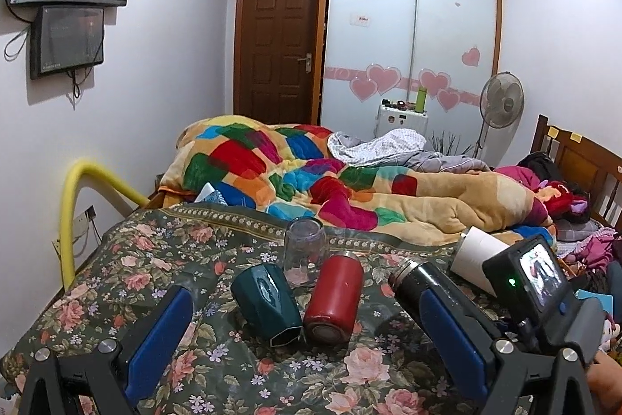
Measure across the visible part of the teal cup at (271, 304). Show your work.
Actual size: about 6.4 cm
Edge pixels: (244, 318), (293, 294)
Size in the image = sqrt((293 - 244)^2 + (318 - 294)^2) = 55 px
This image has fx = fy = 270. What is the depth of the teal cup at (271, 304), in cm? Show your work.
Distance from the camera = focal length * actual size / size in the image = 270 * 6.4 / 55 = 31.4 cm
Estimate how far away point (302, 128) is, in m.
1.193
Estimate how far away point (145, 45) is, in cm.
121.8
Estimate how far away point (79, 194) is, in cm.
94.8
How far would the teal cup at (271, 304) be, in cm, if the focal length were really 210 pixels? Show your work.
Distance from the camera = focal length * actual size / size in the image = 210 * 6.4 / 55 = 24.4 cm
